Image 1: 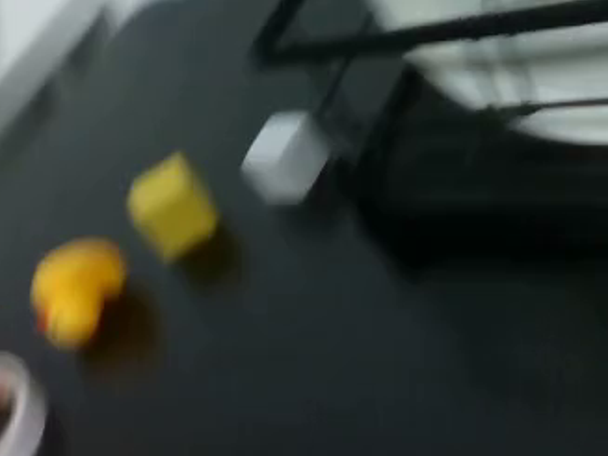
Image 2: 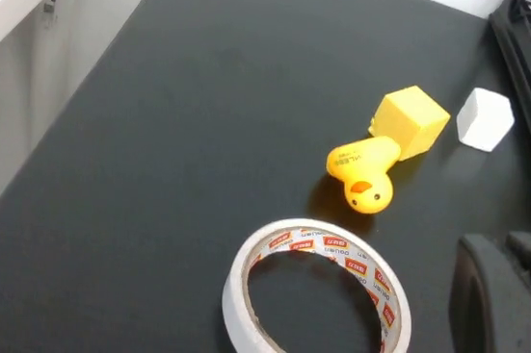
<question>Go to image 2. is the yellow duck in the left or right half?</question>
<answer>right</answer>
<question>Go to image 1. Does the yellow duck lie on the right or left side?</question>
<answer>left</answer>
